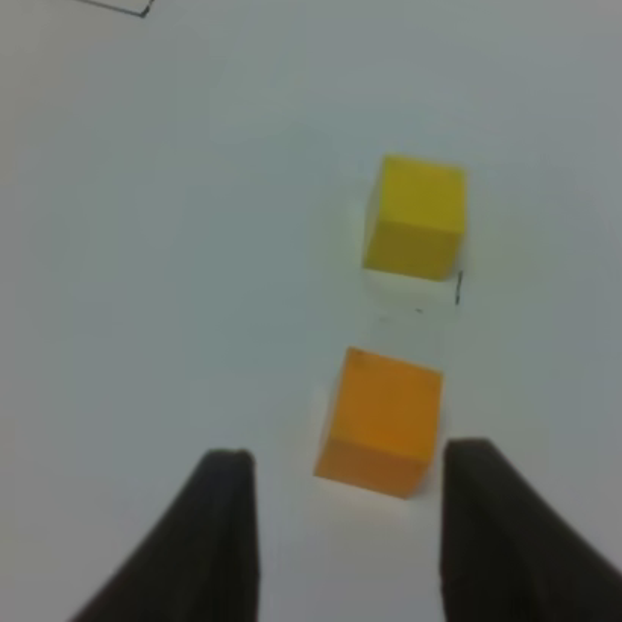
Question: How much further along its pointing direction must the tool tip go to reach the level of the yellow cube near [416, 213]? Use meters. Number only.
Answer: 0.293

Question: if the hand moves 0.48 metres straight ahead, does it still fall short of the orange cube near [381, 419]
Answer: no

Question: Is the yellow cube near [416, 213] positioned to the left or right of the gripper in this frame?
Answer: right

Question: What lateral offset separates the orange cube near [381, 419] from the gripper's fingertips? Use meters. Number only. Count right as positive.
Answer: 0.031

